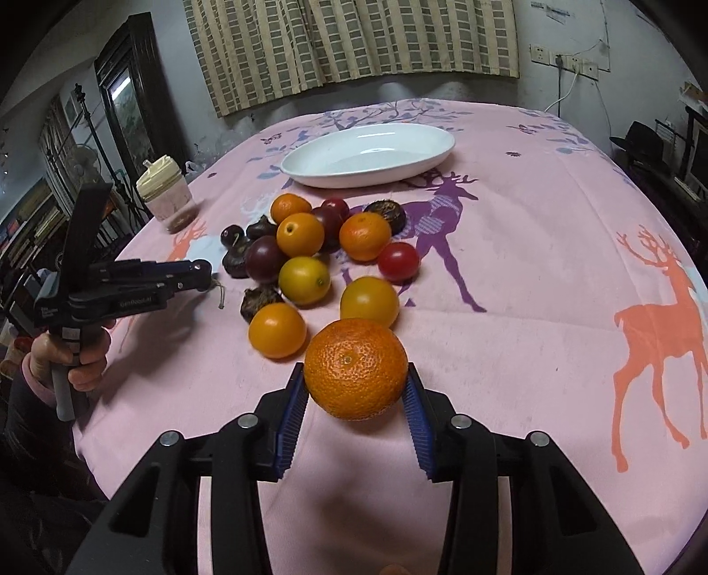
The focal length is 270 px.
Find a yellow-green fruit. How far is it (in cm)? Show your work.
Pixel: (303, 280)
Opposite edges: (278, 281), (330, 281)
Apparent span = 330 - 278 = 52 px
Real span ≈ 3.8 cm
Distance from the camera = focal length * real span / apparent span = 270 * 3.8 / 52 = 19.7 cm
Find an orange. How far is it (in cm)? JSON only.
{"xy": [355, 360], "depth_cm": 10.1}
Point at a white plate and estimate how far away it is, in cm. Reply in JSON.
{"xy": [375, 154], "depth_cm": 38.5}
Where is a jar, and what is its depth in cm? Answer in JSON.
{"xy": [163, 188], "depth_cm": 31.9}
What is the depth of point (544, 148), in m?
0.326
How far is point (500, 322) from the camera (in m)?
0.162
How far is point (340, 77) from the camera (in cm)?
78.2
